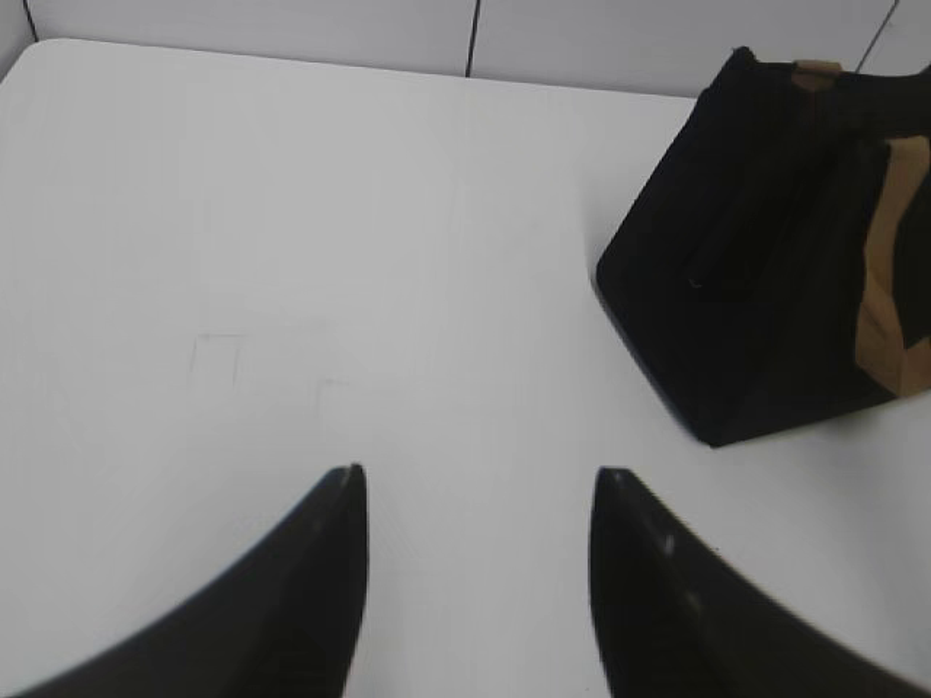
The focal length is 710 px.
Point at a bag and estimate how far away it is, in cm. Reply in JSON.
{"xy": [790, 188], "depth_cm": 32.7}
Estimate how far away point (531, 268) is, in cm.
52.6
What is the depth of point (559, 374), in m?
0.46
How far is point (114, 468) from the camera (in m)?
0.38
